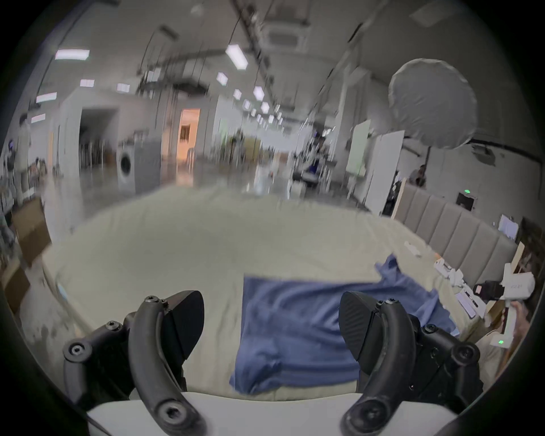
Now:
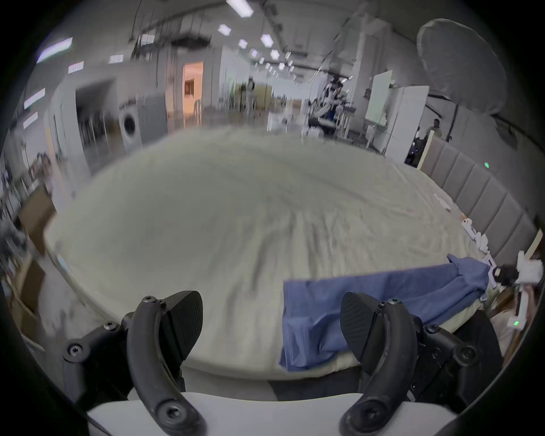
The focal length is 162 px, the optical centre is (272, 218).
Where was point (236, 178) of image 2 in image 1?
[215, 246]
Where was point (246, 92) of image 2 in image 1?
[236, 145]
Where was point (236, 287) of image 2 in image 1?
[207, 334]
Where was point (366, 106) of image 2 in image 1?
[346, 158]
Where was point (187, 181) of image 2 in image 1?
[174, 244]
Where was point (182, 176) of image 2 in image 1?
[170, 238]
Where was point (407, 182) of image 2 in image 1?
[375, 237]
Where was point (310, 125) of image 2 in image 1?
[294, 179]
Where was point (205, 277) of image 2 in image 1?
hidden
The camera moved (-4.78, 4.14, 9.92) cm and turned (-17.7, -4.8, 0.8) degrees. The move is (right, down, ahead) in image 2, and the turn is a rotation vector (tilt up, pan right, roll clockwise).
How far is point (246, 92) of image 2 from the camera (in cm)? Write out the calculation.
Match in image 1: (236, 145)
Lens distortion: too large to triangulate
Estimated depth ≈ 465.3 cm
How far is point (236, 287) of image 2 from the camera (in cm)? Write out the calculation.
Match in image 1: (207, 334)
Lens distortion: too large to triangulate
Estimated depth ≈ 20.7 cm
